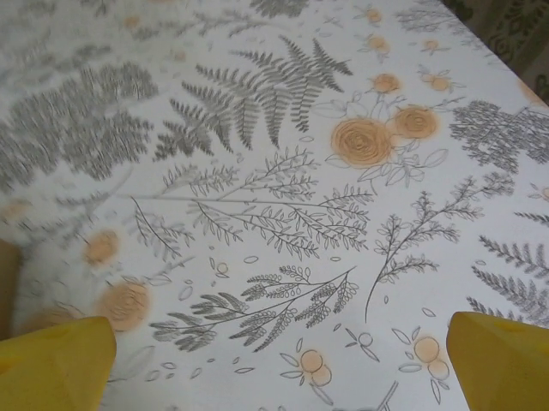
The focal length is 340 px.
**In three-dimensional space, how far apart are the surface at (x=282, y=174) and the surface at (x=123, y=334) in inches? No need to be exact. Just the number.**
5

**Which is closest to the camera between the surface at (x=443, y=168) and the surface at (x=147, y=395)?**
surface at (x=147, y=395)

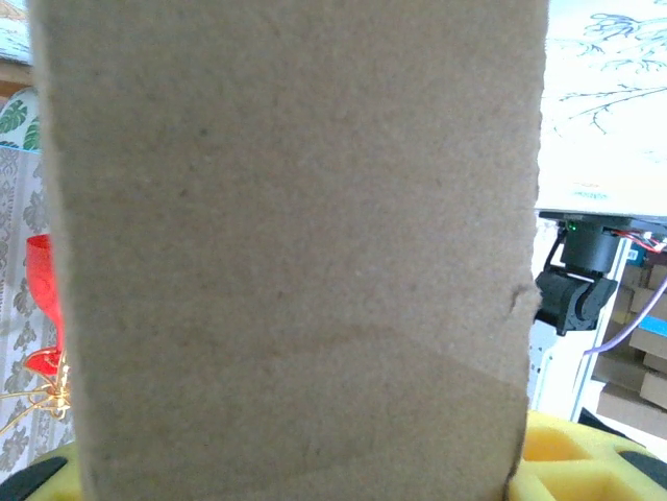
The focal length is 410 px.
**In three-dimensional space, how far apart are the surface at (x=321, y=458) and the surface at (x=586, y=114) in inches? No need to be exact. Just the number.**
5

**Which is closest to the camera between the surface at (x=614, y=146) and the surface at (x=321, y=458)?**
surface at (x=321, y=458)

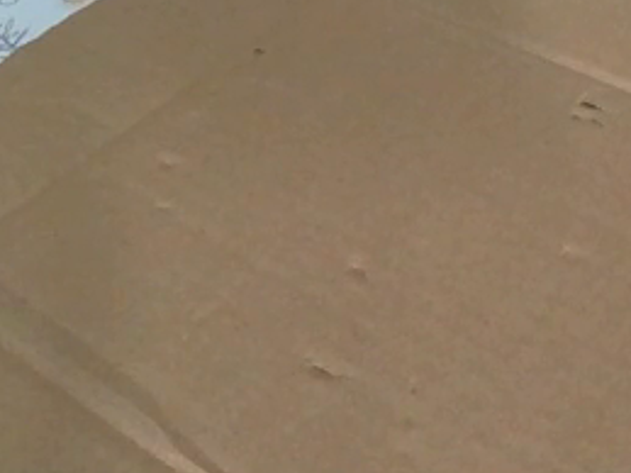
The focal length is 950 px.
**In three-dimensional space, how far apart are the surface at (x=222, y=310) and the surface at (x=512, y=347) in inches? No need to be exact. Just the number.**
3

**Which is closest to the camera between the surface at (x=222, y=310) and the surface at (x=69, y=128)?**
surface at (x=222, y=310)

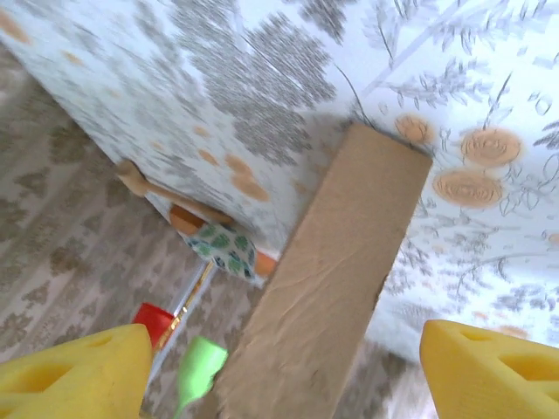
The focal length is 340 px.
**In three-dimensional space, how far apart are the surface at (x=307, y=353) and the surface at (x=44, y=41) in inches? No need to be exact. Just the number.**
13

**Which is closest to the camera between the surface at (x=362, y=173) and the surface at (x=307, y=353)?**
surface at (x=307, y=353)

